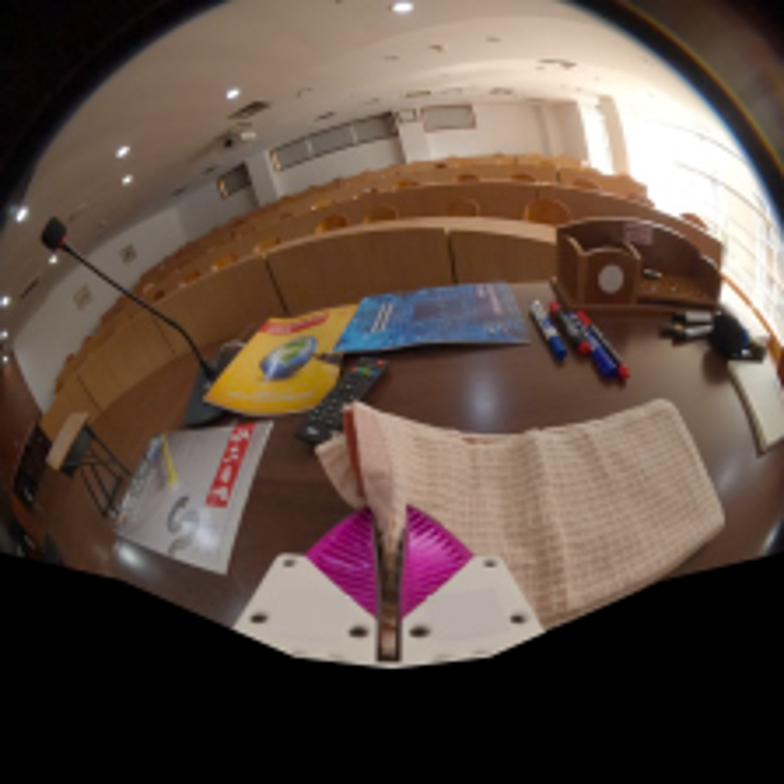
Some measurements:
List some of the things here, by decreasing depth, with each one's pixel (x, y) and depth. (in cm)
yellow book: [288, 365], 46.9 cm
blue booklet: [467, 313], 46.4 cm
marker pen: [537, 309], 42.1 cm
marker pen: [558, 316], 41.2 cm
black remote control: [358, 379], 38.2 cm
marker pen: [603, 362], 31.2 cm

